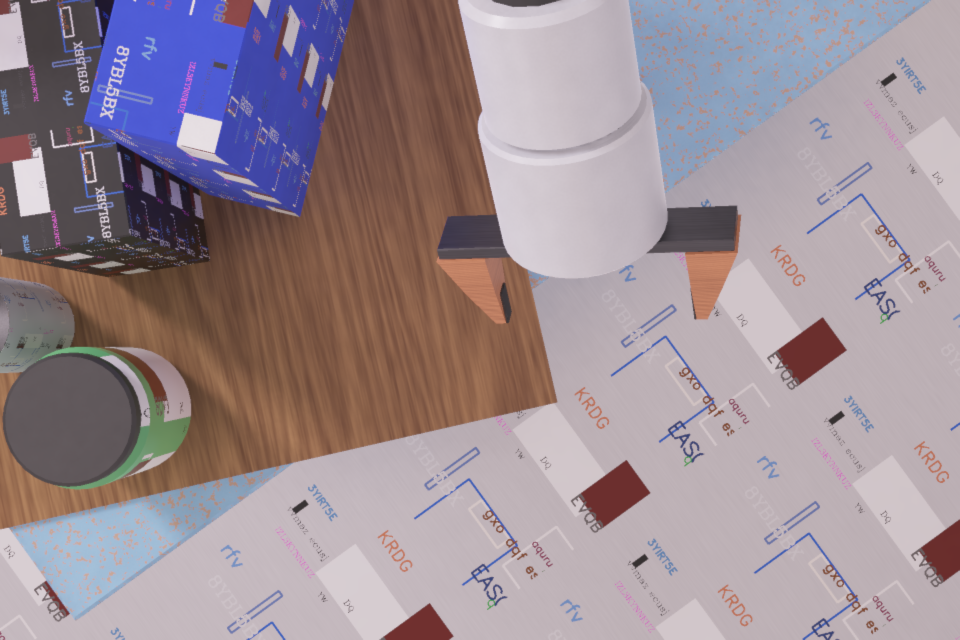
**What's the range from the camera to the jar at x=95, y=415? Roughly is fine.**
77 cm

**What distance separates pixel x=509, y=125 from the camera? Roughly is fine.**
58 cm

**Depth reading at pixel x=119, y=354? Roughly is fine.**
81 cm

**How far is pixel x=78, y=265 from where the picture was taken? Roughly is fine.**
81 cm

